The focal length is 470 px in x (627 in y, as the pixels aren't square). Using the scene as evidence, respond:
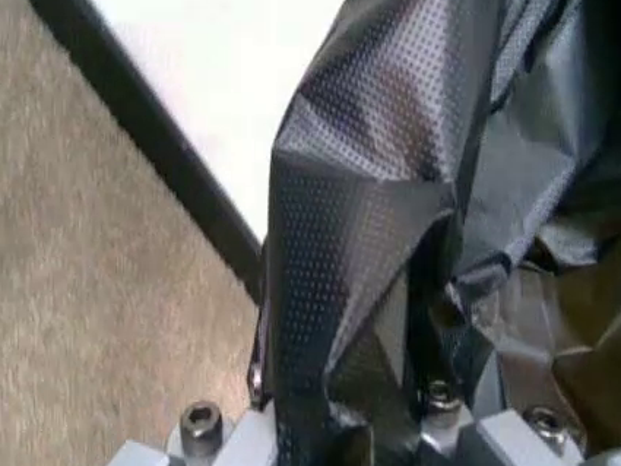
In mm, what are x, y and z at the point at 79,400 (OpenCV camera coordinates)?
(-188, 103, 373)

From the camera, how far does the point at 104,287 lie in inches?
16.25

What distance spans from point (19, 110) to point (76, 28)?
7.4 cm

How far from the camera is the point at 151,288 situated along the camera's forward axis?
0.45 m

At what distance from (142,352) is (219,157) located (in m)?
0.16

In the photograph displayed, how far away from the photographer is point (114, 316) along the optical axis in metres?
0.41

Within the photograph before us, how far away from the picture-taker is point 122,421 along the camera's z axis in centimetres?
40.0

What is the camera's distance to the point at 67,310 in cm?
38.0

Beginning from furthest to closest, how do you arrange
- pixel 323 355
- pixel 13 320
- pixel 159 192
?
pixel 159 192
pixel 13 320
pixel 323 355

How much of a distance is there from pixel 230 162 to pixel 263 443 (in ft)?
1.33

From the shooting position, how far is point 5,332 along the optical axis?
0.34 metres

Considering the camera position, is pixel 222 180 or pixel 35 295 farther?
pixel 222 180

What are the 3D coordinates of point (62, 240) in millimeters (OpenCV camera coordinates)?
(-206, 5, 388)

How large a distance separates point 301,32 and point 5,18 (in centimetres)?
23.9

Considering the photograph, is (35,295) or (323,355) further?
(35,295)

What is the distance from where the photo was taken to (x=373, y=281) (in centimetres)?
8.4

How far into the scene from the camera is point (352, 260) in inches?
3.36

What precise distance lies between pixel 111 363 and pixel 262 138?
0.20 m

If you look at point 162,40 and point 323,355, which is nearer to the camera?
point 323,355

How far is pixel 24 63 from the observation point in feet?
1.28

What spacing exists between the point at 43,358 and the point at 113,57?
0.20m

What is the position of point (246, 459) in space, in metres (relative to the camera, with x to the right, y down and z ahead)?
(-0.011, 0.029, 0.078)

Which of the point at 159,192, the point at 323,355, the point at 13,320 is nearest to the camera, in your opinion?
the point at 323,355
